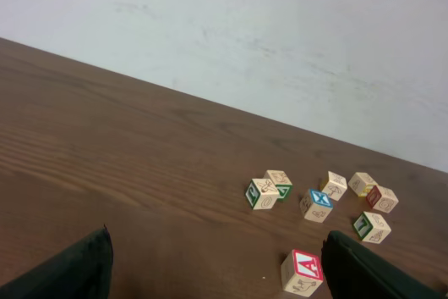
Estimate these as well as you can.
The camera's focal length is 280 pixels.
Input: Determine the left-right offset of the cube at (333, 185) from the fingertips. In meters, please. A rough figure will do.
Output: 0.18 right
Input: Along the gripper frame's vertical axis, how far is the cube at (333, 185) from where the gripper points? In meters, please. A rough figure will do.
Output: 0.17 down
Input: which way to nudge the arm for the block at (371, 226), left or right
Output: right
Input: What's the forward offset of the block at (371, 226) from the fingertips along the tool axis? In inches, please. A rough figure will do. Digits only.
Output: 8
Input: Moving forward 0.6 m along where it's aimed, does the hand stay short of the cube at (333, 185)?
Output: No
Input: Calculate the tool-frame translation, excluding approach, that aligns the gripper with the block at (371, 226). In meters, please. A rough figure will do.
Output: 0.20 right, 0.18 down
